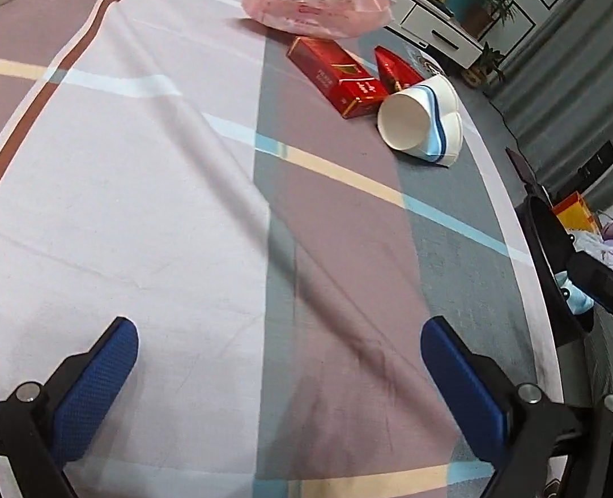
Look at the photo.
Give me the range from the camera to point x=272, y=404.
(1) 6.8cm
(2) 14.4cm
2
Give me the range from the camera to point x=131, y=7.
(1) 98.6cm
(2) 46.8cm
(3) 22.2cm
3
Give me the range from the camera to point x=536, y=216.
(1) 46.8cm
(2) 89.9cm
1
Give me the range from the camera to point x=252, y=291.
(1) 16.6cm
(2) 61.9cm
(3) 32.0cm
1
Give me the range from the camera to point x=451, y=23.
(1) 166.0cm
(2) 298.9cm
1
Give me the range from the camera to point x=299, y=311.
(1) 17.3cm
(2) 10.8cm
1
